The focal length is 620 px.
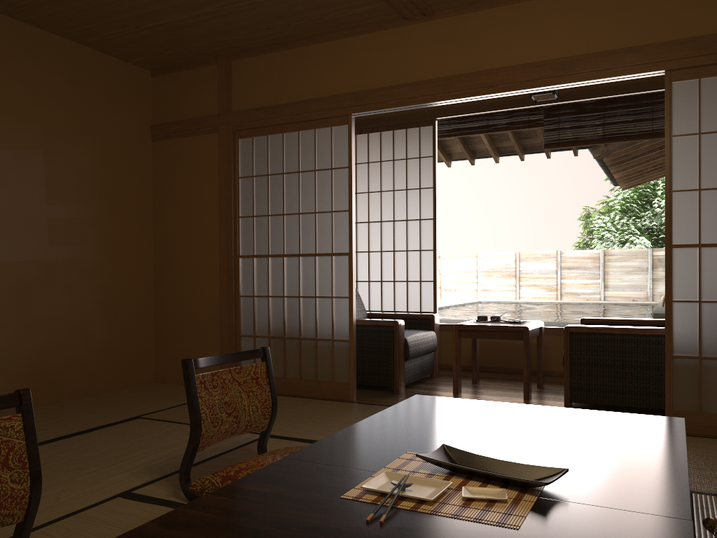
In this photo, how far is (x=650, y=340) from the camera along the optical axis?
368 cm

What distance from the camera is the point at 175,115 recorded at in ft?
16.0

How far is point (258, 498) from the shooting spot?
1398 millimetres

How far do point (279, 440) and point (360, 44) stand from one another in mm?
2608

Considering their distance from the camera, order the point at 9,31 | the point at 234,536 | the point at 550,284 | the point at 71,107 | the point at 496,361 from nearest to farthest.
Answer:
the point at 234,536 < the point at 9,31 < the point at 71,107 < the point at 496,361 < the point at 550,284

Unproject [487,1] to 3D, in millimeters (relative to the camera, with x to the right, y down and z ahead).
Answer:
(777, -1686, 3736)

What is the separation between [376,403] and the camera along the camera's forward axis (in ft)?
13.6

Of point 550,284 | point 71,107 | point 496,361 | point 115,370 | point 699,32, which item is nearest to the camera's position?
point 699,32

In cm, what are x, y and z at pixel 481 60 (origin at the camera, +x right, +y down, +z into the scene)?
(75, -134, 377)

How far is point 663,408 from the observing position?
366 centimetres

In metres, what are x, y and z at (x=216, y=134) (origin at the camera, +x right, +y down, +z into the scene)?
(-1.08, -1.11, 4.70)

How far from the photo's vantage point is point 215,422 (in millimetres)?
2425

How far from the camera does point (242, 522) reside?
1261mm

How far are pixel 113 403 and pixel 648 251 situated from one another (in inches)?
358

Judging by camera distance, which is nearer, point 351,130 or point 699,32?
point 699,32

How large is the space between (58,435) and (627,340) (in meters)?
3.30

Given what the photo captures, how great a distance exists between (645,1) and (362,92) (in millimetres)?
1722

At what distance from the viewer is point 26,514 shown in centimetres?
171

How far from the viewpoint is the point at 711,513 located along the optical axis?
221cm

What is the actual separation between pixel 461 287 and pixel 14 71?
909cm

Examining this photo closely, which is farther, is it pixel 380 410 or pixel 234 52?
pixel 234 52

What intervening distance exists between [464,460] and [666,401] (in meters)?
2.22

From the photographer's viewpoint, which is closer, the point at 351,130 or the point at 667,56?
the point at 667,56
